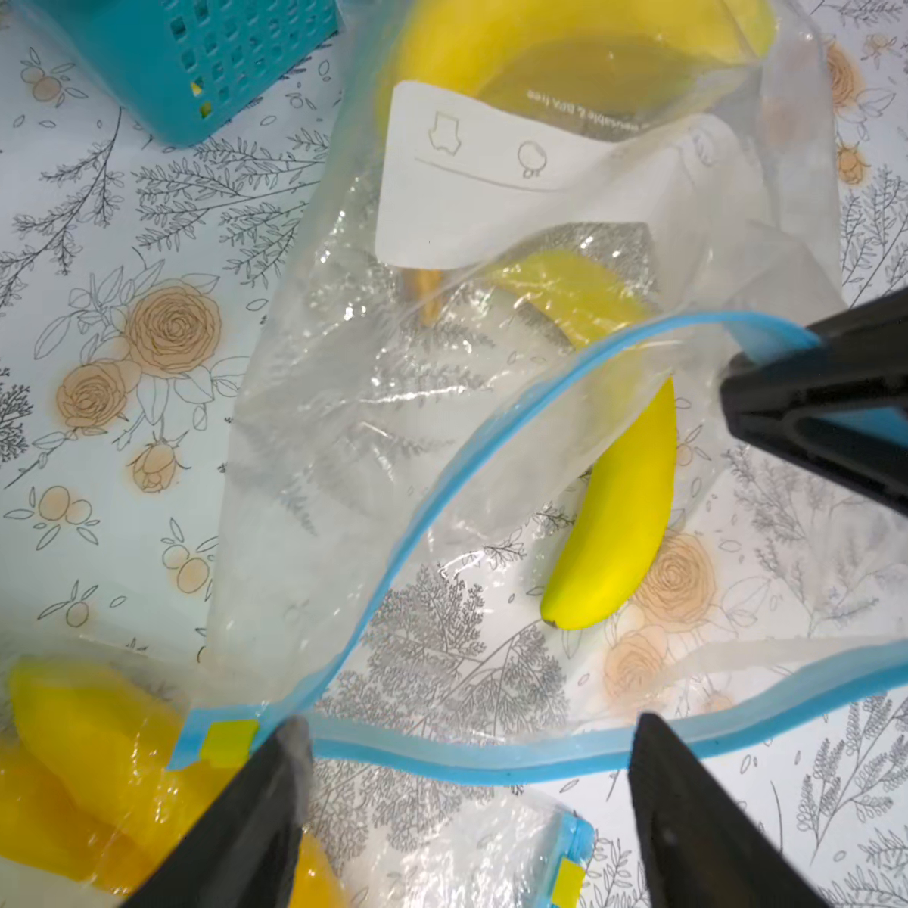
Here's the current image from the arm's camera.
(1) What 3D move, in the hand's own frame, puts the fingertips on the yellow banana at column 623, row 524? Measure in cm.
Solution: 6.2 cm right, 2.5 cm down and 10.1 cm forward
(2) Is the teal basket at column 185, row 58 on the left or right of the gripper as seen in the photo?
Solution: Left
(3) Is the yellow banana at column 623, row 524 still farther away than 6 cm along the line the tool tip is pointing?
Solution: Yes
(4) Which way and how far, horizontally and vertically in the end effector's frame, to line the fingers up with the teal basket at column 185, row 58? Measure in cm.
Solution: 10.7 cm left and 12.5 cm up
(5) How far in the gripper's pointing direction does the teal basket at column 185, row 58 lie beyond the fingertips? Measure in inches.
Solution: 7.0 in
